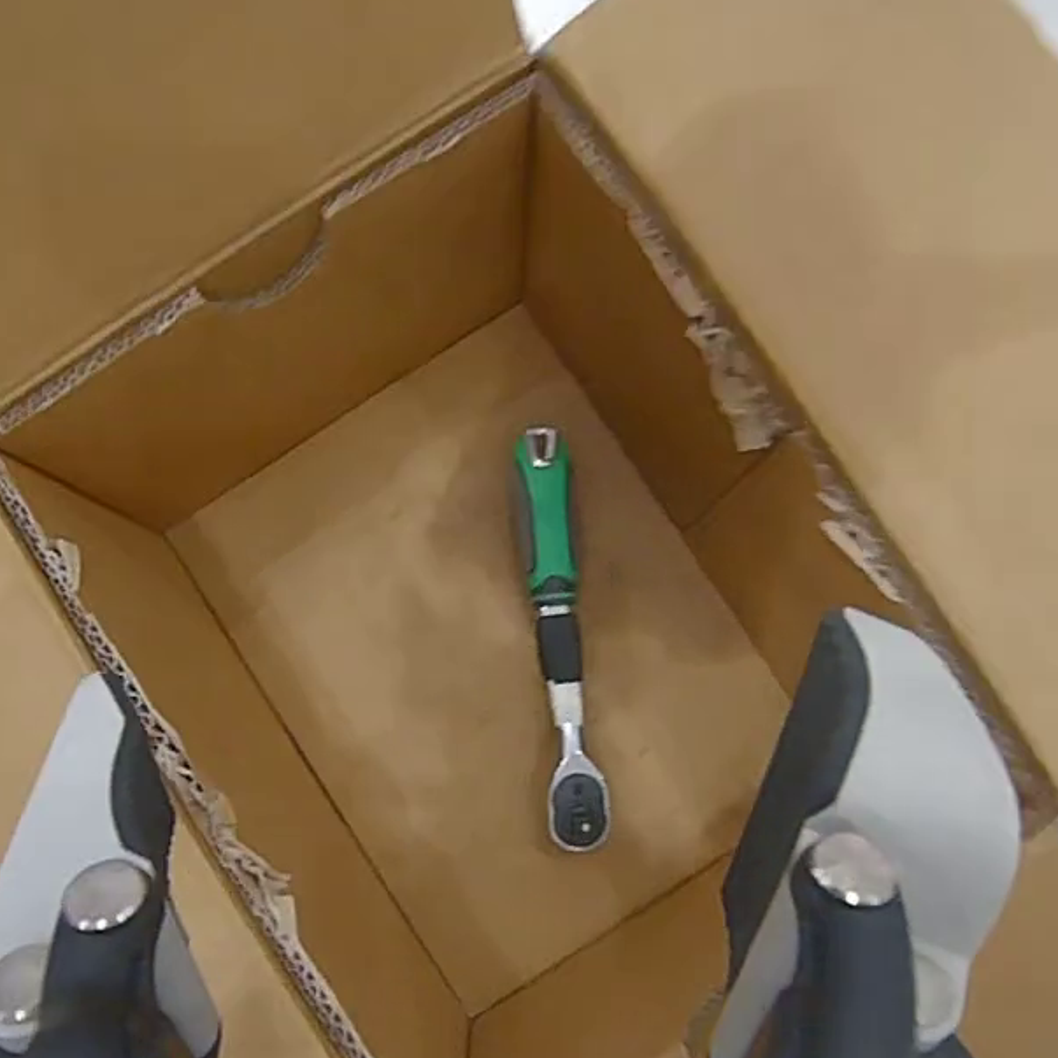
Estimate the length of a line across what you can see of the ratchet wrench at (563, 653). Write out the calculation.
Actual span ≈ 20.4 cm
Opposite edges: (543, 427), (582, 852)
Apparent span = √((582 − 543)² + (852 − 427)²) = 427 px
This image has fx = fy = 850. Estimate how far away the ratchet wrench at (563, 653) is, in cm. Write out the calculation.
Distance = focal length × actual span / apparent span = 850 × 20.4 / 427 = 40.6 cm
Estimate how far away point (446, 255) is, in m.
0.365
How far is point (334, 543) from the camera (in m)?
0.436
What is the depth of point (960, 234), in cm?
25.7
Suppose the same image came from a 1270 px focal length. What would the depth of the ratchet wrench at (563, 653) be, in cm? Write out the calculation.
Distance = focal length × actual span / apparent span = 1270 × 20.4 / 427 = 60.7 cm
